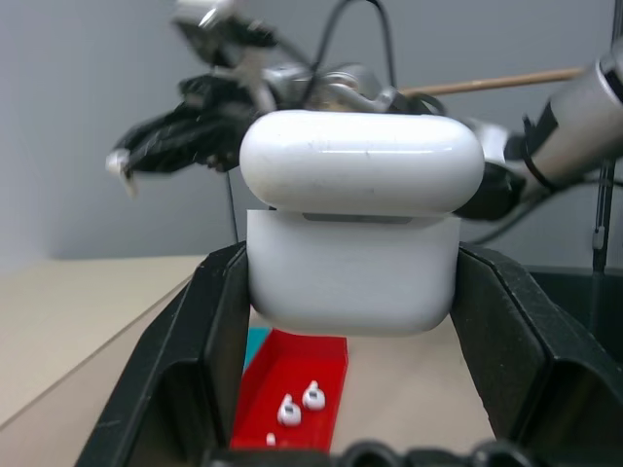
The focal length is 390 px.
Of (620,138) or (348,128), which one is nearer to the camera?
(348,128)

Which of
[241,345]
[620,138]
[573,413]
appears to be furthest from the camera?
[620,138]

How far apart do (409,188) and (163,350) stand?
54 millimetres

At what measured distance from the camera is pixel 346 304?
0.088 metres

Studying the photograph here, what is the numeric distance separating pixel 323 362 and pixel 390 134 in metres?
0.324

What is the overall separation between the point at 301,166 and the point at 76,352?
51.4 centimetres

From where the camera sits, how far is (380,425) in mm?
286

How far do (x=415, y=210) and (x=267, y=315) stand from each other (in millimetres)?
42

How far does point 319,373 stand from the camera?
35.7 centimetres

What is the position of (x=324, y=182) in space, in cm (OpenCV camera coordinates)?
(0.3, -1.0, 7.6)

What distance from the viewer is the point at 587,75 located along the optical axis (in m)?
0.276

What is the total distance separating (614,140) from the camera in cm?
27.1

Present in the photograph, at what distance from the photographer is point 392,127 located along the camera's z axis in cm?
7.6

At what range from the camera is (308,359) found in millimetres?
370

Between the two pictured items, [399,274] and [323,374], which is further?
[323,374]

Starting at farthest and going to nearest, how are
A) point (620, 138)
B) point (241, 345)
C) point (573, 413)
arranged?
point (620, 138) → point (241, 345) → point (573, 413)

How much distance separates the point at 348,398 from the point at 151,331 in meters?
0.290

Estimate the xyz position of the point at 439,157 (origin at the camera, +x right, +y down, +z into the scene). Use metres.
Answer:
(0.025, -0.015, 0.074)

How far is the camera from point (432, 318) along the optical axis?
8.7 centimetres

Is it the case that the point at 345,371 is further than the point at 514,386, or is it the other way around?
the point at 345,371

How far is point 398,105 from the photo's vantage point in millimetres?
340

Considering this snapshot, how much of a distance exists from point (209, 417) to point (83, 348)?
0.502 metres

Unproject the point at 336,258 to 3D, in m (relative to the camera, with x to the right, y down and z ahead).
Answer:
(0.006, 0.005, 0.088)
